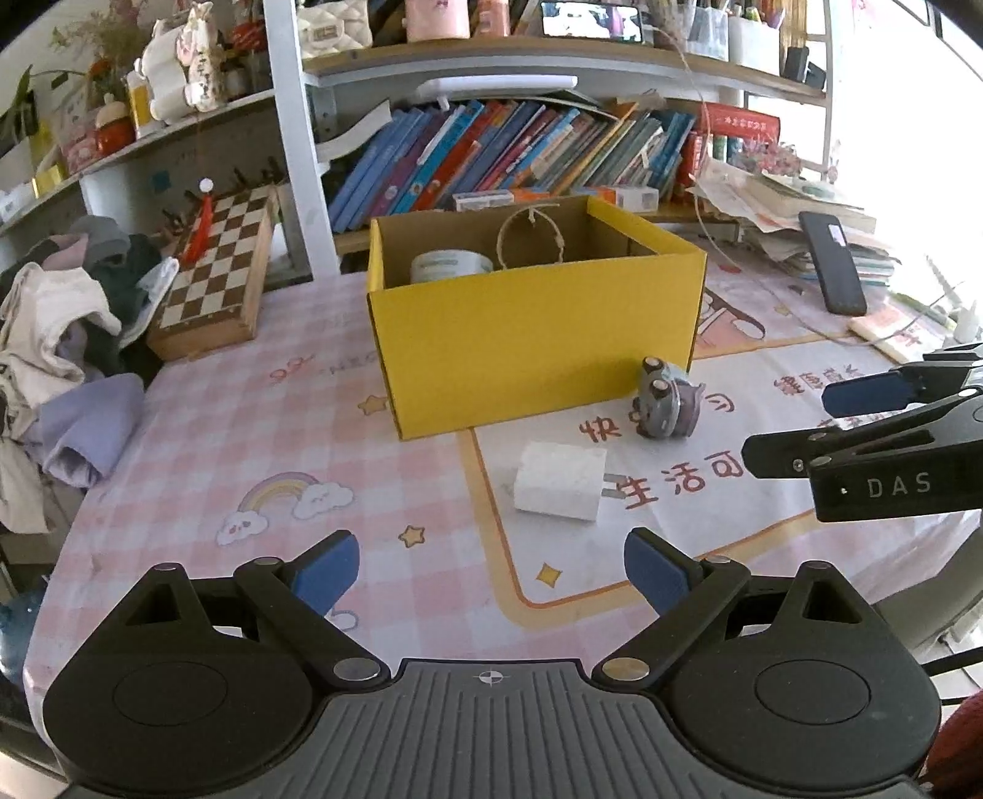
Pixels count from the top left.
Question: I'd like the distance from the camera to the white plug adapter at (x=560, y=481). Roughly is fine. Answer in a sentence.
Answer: The depth is 0.26 m.

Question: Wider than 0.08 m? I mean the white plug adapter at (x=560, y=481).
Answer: No

